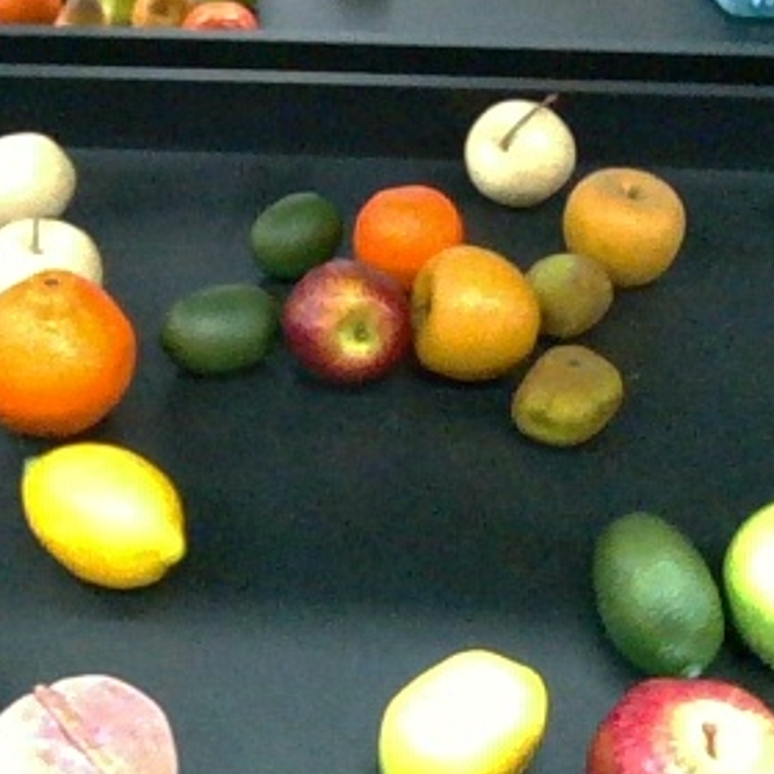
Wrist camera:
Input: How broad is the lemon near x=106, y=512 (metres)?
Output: roughly 0.085 m
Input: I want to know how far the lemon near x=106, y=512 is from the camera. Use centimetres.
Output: Looks like 56.9 cm.
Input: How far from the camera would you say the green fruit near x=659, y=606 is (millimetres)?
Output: Maybe 530 mm.
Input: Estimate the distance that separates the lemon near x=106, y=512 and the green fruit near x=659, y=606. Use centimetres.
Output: Around 27.8 cm, point to point.
